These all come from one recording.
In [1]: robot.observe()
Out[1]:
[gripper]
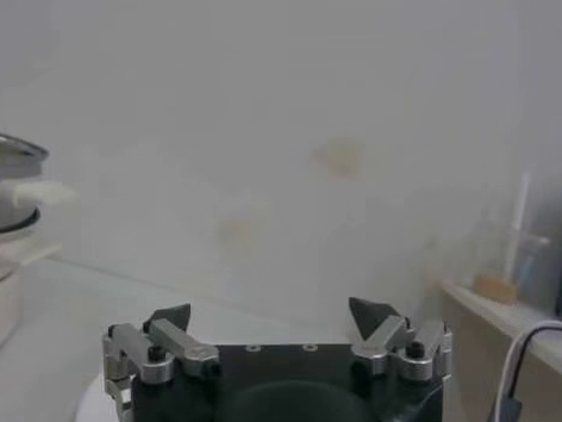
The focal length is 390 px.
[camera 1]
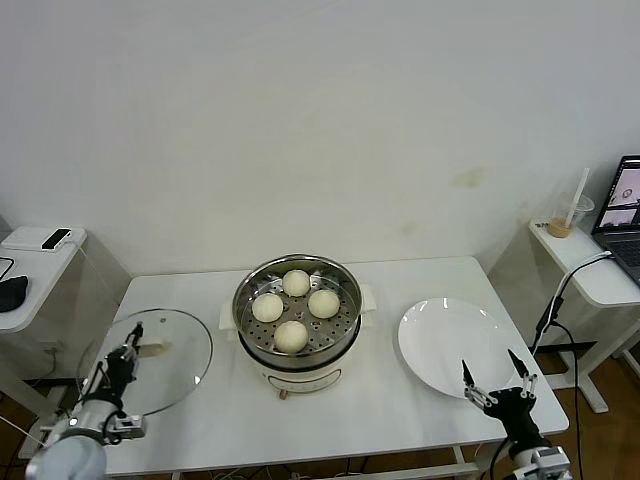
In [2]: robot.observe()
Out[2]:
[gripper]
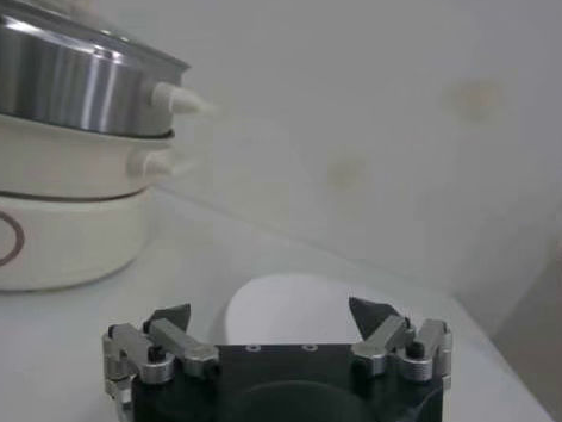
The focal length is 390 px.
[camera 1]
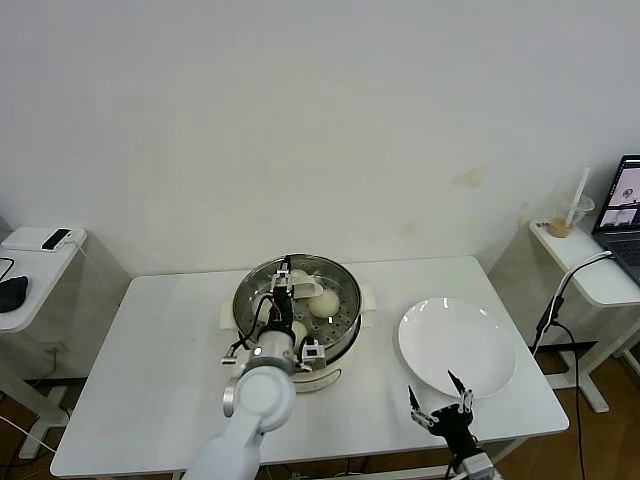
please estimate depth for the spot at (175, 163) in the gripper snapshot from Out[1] 0.701 metres
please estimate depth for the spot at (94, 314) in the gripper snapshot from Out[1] 0.554 metres
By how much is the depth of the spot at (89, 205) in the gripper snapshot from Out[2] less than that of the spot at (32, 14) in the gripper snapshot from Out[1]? 0.330 metres
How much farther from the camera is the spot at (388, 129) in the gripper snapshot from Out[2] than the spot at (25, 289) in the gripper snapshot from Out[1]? 0.114 metres
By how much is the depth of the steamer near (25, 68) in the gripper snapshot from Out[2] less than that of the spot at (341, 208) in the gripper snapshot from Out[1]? 0.480 metres
